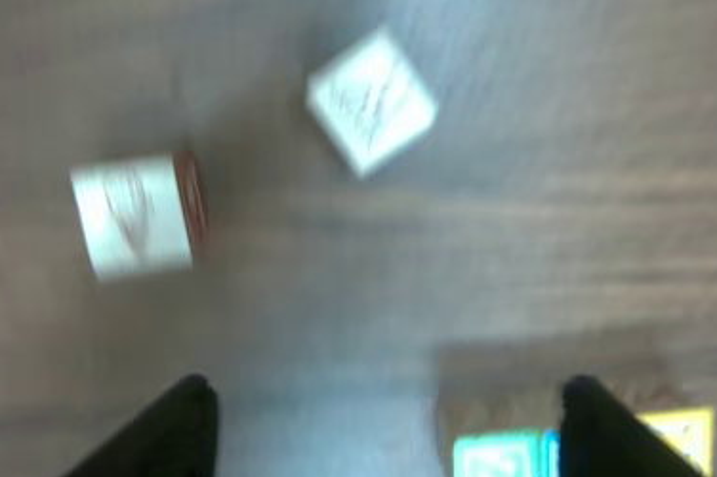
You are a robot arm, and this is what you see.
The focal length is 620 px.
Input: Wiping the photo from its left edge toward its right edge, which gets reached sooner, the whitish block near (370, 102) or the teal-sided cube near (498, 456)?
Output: The whitish block
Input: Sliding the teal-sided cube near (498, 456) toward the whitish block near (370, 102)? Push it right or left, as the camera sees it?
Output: Left
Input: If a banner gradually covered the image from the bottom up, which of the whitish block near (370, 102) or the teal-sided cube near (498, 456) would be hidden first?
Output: The teal-sided cube
